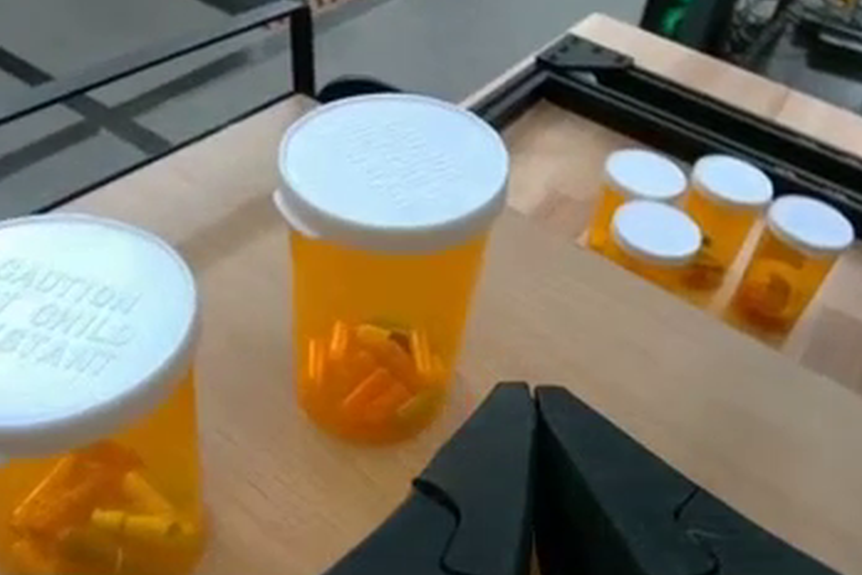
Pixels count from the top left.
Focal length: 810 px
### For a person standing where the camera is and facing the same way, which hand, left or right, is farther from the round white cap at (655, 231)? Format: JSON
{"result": "left"}

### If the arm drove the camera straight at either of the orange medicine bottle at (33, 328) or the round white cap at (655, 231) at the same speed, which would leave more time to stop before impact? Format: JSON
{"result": "the round white cap"}

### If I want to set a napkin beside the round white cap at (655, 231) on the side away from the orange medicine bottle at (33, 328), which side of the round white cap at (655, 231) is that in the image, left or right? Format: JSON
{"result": "right"}

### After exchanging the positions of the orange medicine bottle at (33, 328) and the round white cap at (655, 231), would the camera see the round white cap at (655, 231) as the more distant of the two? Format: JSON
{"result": "no"}

